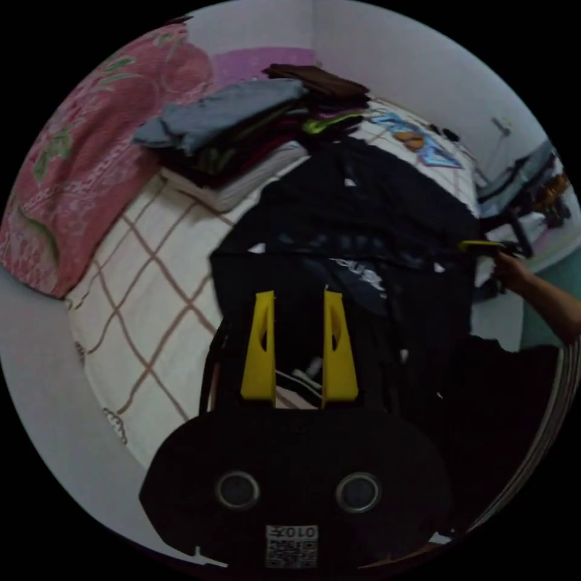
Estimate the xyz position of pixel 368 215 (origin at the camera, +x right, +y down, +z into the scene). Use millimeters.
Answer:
(191, -201, 377)

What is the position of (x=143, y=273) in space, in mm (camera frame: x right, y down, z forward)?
(-422, -60, 368)

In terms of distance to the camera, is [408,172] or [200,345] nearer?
[200,345]

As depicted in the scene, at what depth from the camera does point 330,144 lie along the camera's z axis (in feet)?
1.438

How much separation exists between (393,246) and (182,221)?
0.569 m

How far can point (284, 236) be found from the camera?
36.3 centimetres

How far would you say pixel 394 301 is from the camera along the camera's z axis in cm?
32.8

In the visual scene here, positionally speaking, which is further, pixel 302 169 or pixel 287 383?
pixel 302 169

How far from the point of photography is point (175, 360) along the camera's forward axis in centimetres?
30.7

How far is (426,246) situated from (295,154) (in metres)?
0.477

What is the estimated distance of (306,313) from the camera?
32.6 centimetres

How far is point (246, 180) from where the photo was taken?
1.215ft

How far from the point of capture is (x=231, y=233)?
36.7cm

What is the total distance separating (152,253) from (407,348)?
0.686m

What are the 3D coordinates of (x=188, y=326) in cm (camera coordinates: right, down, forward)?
(-22.5, 6.8, 32.5)

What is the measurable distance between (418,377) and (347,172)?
568mm

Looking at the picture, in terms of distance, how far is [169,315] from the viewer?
0.332 m

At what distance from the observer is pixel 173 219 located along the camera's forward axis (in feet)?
1.342

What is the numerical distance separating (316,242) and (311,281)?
0.291 ft

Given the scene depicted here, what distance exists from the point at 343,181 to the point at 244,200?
0.285 m
